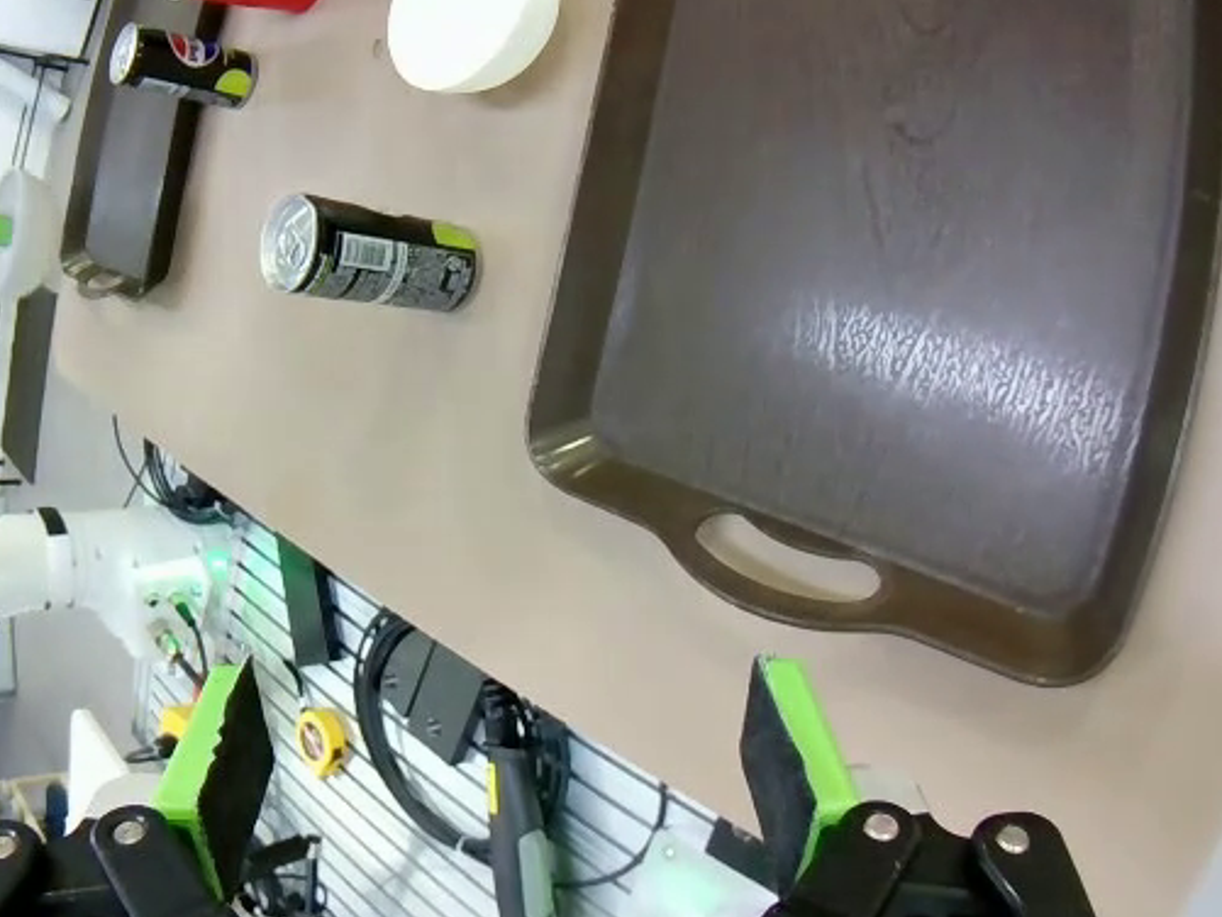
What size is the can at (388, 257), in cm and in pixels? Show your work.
Actual size: about 12.1 cm
Endpoints: (262, 238), (476, 271)
Size in pixels = sqrt((476 - 262)^2 + (271 - 238)^2) = 217 px
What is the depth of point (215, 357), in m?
0.72
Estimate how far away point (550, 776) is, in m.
0.63
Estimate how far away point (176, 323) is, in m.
0.78
